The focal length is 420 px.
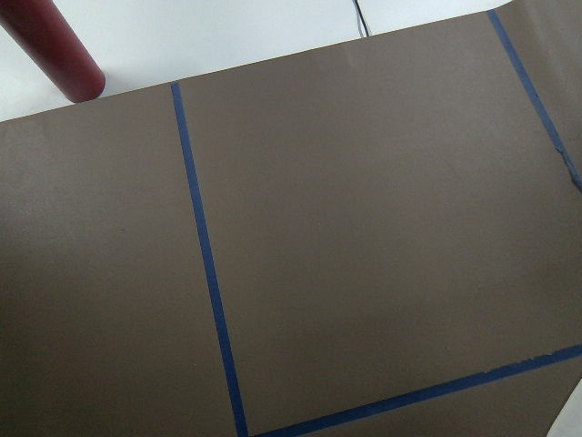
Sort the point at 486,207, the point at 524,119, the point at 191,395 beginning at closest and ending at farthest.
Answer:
the point at 191,395 → the point at 486,207 → the point at 524,119

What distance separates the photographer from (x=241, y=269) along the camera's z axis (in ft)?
1.424

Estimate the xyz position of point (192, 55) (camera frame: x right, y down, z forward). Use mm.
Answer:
(-150, -251, 641)

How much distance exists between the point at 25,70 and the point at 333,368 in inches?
23.86

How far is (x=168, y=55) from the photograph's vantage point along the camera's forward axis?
641mm

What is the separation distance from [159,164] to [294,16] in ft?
1.151

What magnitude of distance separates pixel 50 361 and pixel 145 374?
0.315ft

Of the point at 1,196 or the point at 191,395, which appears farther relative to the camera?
the point at 1,196

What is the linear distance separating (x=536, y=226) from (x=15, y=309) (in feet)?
1.775

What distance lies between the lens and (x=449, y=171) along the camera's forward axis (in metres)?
0.462

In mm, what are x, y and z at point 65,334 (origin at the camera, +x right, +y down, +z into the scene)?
(-224, 113, 418)

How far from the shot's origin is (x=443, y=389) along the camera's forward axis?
39.4 cm

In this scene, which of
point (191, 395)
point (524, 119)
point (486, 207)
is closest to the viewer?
point (191, 395)

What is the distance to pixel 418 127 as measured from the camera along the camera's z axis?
0.479m

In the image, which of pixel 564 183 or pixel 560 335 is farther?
pixel 564 183

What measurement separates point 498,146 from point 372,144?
0.140m

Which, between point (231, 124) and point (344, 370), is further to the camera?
point (231, 124)

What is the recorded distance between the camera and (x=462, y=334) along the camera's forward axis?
1.340 feet

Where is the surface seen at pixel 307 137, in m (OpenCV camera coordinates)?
(0.018, -0.094, 0.479)

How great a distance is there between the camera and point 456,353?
0.403 meters

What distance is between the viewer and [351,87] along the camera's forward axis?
0.497m

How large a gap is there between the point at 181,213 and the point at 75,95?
0.928 ft

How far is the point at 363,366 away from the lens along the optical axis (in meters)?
0.402
